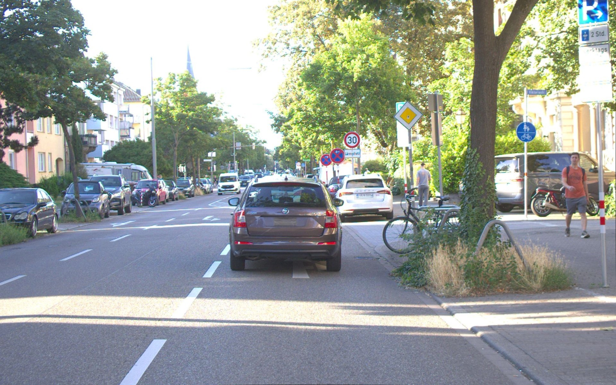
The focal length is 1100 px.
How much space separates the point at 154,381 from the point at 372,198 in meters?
26.0

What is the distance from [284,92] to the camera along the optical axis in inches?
2479

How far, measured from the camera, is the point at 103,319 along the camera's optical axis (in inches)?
449

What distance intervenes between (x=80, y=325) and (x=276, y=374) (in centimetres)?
323

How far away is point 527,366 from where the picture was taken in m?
8.72

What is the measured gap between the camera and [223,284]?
14971 mm

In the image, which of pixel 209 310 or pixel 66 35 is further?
pixel 66 35

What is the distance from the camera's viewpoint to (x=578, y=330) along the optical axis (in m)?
10.4

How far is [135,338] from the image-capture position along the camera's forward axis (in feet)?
33.0

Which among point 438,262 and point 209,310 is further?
point 438,262

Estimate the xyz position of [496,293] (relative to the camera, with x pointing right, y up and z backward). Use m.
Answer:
(2.32, -1.27, -13.40)

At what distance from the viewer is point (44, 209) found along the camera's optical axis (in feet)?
103

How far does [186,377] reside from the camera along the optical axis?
325 inches

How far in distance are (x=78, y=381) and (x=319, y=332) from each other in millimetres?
3176

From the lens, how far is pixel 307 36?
6070cm

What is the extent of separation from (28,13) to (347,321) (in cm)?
2207

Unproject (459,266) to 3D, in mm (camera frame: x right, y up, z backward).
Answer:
(1946, -979, -13932)

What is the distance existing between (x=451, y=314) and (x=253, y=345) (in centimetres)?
310

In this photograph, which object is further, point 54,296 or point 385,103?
point 385,103

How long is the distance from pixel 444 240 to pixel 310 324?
4617mm

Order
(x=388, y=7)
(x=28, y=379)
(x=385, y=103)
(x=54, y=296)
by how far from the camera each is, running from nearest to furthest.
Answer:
(x=28, y=379) < (x=54, y=296) < (x=388, y=7) < (x=385, y=103)

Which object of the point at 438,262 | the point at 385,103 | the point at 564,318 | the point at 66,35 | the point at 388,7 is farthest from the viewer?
the point at 385,103

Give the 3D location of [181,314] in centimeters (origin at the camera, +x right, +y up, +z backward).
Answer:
(-134, -135, -1182)
